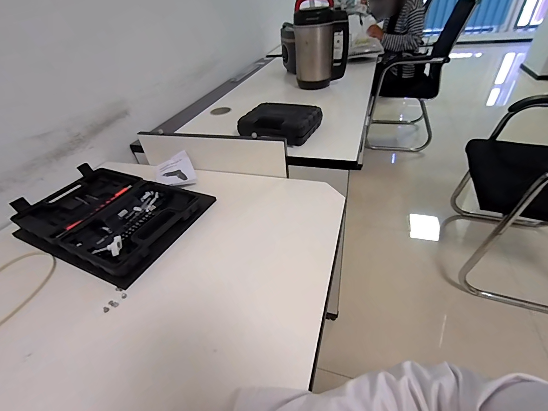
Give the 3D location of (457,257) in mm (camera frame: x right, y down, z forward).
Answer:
(939, 265, 1397)

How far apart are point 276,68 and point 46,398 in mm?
1466

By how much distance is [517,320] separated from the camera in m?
1.00

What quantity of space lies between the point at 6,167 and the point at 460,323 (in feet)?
5.00

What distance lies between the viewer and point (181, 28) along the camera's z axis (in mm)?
1105

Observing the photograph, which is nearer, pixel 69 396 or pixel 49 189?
pixel 69 396

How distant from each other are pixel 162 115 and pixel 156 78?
0.452ft

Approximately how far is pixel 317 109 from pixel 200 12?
81.4 centimetres

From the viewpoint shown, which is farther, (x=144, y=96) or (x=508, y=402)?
(x=144, y=96)

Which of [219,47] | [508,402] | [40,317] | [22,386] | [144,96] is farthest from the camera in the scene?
[219,47]

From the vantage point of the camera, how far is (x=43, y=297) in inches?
17.12

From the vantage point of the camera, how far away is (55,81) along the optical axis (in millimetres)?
714

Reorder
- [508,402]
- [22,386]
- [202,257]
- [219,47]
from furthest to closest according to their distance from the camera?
1. [219,47]
2. [202,257]
3. [22,386]
4. [508,402]

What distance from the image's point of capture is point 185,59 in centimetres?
112.8

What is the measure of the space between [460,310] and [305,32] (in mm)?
1232

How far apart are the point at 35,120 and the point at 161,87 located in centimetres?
47.4

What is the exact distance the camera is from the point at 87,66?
0.77 m

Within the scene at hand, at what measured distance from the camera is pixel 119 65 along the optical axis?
0.86m

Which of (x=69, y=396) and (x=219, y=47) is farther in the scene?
(x=219, y=47)

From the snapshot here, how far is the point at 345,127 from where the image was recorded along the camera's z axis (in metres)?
1.21

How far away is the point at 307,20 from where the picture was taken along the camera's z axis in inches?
37.54

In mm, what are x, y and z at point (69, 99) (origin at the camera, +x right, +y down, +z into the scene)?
(-534, -276, 712)

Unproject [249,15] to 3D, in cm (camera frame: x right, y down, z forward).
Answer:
(-15.0, -117.2, 168.4)
